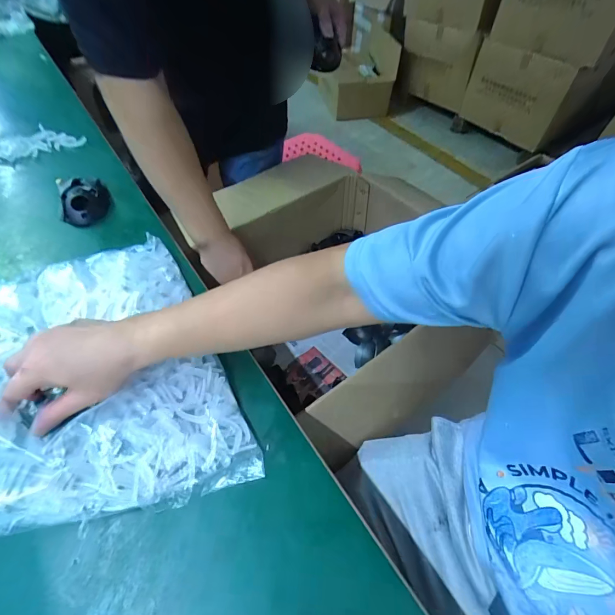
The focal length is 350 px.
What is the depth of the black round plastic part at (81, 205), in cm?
59.5
